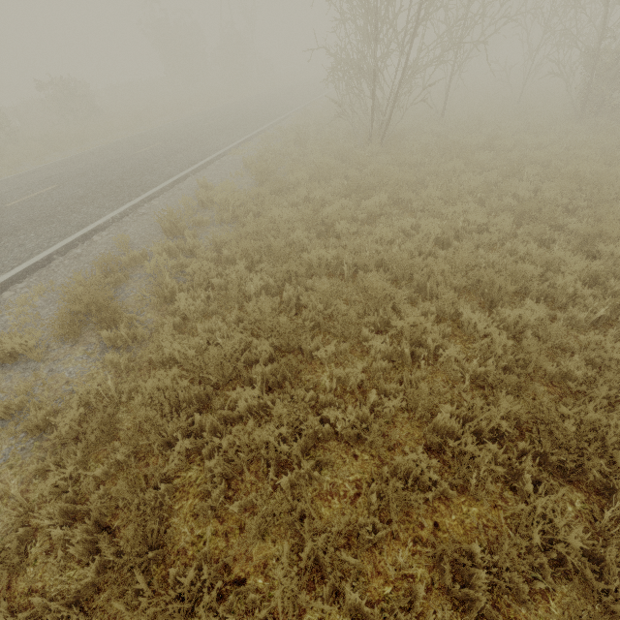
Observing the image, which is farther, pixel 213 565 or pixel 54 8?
pixel 54 8

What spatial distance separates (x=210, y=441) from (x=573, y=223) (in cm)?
819

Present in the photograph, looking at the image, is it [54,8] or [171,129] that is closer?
[171,129]

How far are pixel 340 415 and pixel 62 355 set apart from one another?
4.43m

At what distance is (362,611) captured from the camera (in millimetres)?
2496

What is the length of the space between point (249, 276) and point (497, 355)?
14.0ft

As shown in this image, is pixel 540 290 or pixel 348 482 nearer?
pixel 348 482

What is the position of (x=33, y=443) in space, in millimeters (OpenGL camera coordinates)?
(-3367, -1621, -3773)

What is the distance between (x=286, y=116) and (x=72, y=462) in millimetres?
21135

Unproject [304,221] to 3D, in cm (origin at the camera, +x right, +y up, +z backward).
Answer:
(-13, 216, -755)

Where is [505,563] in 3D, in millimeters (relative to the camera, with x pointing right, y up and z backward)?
(1723, -2236, -2736)

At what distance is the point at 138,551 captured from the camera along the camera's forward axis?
8.96 ft

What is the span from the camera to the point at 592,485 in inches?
126

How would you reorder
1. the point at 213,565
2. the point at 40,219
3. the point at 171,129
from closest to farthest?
1. the point at 213,565
2. the point at 40,219
3. the point at 171,129

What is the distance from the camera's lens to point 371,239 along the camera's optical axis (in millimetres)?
6348

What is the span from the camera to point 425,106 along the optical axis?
61.5ft

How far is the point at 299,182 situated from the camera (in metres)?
9.67

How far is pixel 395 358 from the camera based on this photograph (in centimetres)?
456

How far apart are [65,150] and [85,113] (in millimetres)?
8019

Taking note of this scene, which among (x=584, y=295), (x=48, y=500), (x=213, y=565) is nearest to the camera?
(x=213, y=565)

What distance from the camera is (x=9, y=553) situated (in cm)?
302

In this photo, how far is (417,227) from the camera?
7473 millimetres
